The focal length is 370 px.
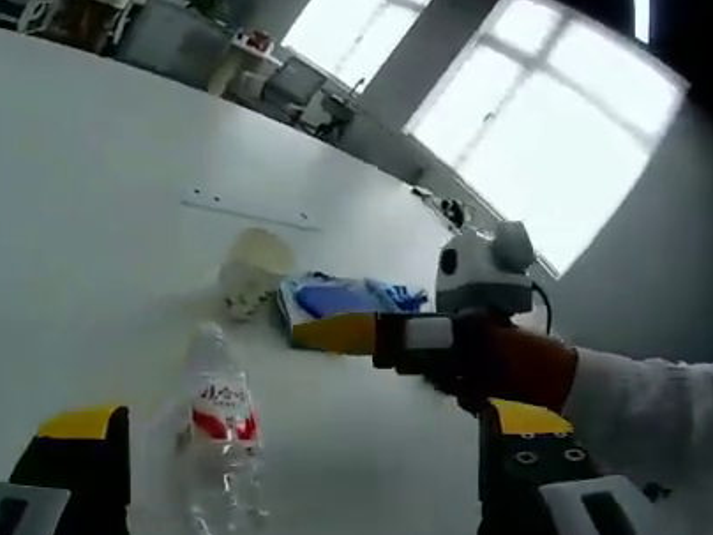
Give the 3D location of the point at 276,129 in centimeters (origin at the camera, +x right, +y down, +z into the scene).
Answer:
(-24.0, -42.3, 106.9)

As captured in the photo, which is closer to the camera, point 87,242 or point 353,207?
point 87,242

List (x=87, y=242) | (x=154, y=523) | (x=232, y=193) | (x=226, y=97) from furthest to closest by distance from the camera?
1. (x=226, y=97)
2. (x=232, y=193)
3. (x=87, y=242)
4. (x=154, y=523)

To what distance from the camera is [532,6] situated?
2282 mm

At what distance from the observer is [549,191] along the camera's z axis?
229.7 centimetres

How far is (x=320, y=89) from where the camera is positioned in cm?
307.5

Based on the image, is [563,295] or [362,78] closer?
[563,295]

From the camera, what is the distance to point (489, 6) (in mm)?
2483

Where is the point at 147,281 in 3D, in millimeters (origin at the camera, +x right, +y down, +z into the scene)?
(-202, 16, 322)

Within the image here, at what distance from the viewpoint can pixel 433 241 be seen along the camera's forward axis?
48.50 inches

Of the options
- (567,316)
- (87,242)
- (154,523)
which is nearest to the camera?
(154,523)

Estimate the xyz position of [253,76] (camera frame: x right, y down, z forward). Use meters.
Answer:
(-0.863, -1.663, 2.850)

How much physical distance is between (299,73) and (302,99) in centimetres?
26.7

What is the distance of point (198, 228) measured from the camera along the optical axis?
0.443m

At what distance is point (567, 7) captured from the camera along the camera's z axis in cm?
204.8

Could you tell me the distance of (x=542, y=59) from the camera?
7.487ft

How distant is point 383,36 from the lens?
3208mm

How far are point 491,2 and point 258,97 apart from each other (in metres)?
2.287

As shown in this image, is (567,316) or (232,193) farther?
(567,316)

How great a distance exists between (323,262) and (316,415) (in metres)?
0.303

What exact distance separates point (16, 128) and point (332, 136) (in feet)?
10.099

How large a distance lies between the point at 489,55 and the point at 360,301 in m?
2.888

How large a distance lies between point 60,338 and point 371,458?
12.04 inches
